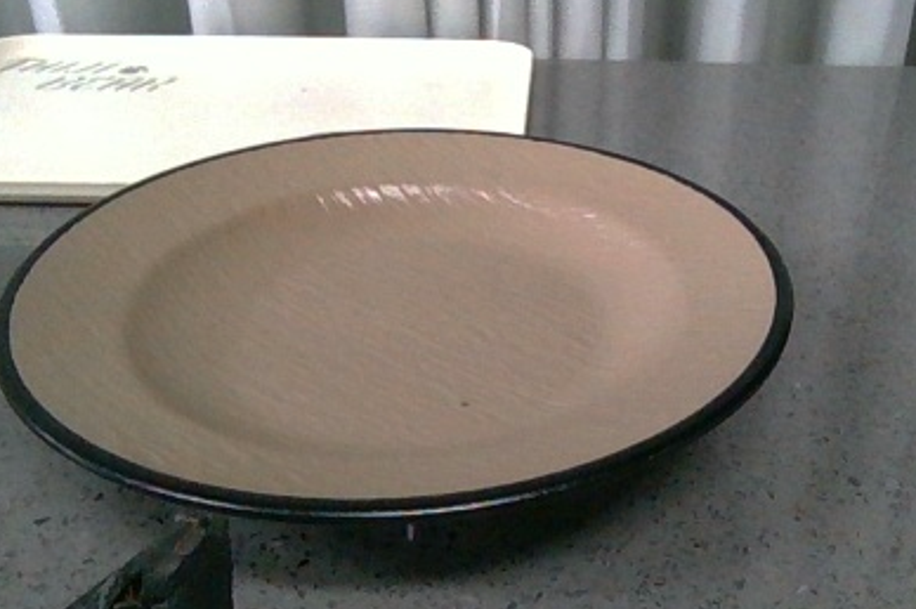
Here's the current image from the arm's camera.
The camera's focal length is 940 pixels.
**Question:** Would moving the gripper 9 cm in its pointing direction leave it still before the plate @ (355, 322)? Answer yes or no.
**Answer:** yes

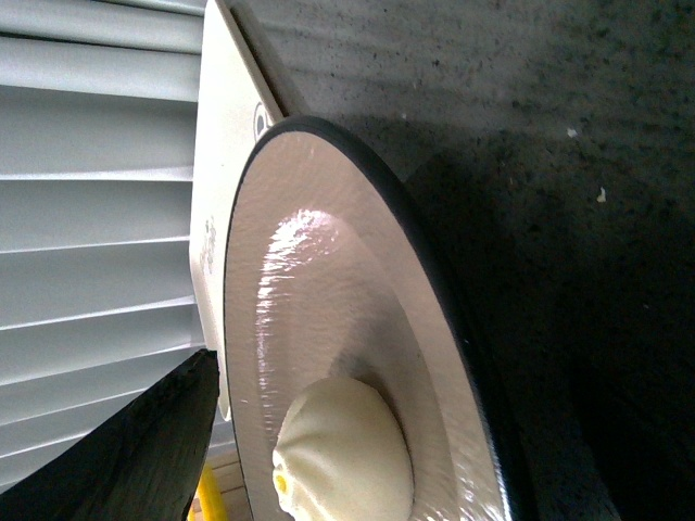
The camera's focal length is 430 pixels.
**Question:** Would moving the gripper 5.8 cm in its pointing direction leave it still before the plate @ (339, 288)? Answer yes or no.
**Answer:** yes

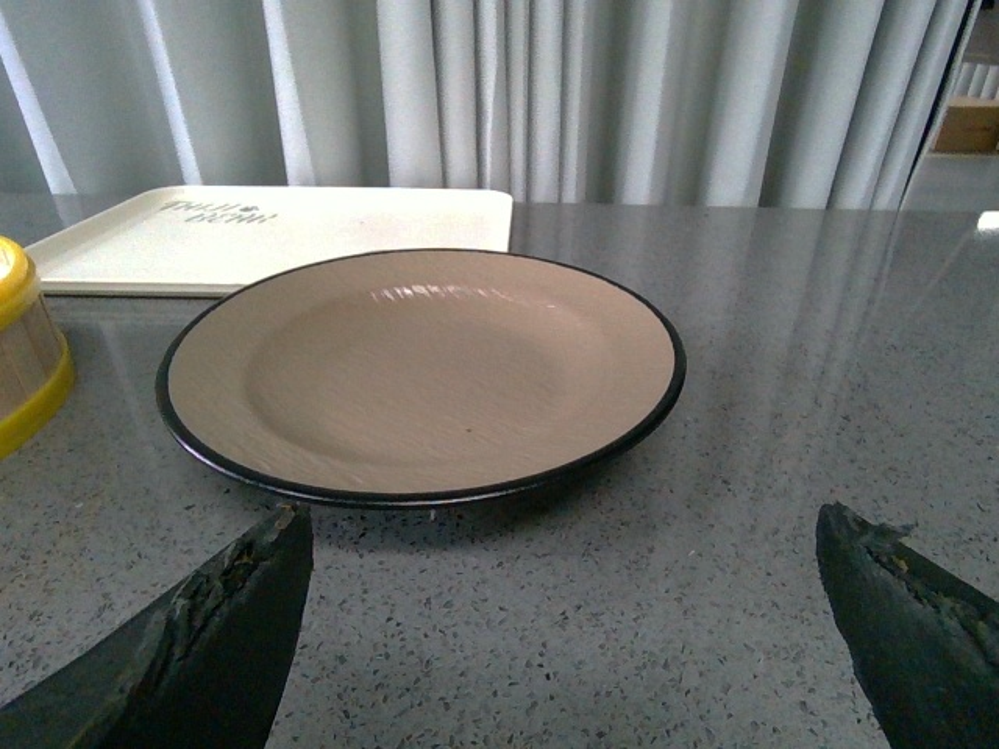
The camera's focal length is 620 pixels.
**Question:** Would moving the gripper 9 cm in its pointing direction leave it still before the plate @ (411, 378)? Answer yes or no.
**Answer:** yes

